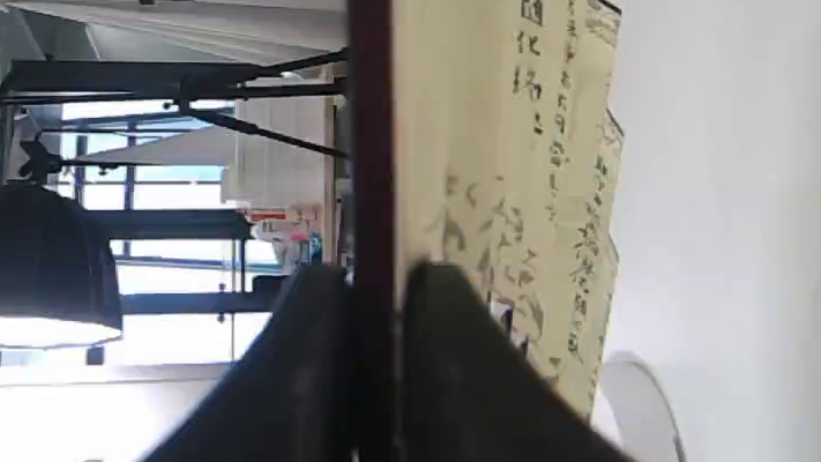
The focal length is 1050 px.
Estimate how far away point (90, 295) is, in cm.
350.6
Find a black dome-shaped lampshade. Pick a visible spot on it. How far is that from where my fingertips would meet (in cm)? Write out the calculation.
Where the fingertips would meet: pixel (378, 344), depth ≈ 12.1 cm
Black dome-shaped lampshade: pixel (8, 280), depth ≈ 342.7 cm
Forward = object depth − fingertip depth = 342.7 − 12.1 = 330.6 cm
Right of the fingertips ≈ -119.6 cm
Down from the fingertips ≈ 59.7 cm
Straight-line distance = √(forward² + right² + down²) = √(330.6² + (-119.6)² + 59.7²) = 356.6 cm
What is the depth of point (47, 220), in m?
3.536
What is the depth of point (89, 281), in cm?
352.5
